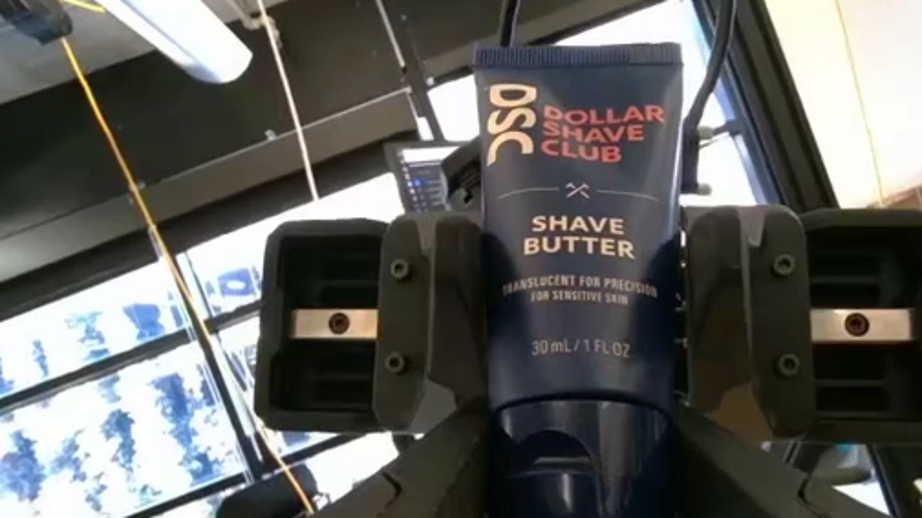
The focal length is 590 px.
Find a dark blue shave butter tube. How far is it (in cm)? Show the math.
Pixel: (578, 103)
Edges: (487, 294), (675, 290)
Size in pixels = √((675 − 487)² + (294 − 290)²) = 188 px
Physical size ≈ 3.1 cm
Distance from the camera = focal length × physical size ÷ size in pixels = 590 × 3.1 ÷ 188 = 9.7 cm
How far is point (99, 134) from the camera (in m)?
2.890
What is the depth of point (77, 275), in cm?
305.2
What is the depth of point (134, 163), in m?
2.904
